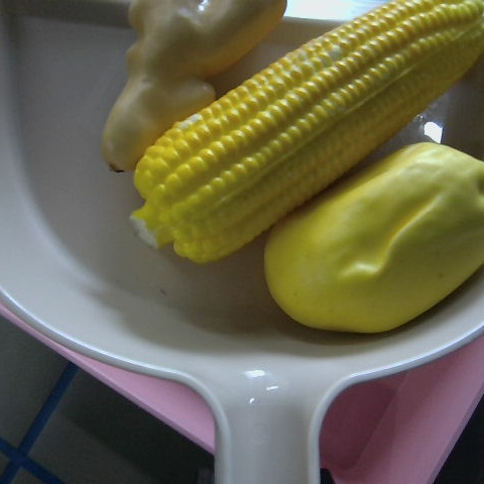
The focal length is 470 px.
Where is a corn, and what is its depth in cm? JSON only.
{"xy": [236, 165], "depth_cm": 16.2}
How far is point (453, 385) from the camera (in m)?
0.283
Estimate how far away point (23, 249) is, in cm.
18.9
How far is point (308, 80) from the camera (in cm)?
16.7
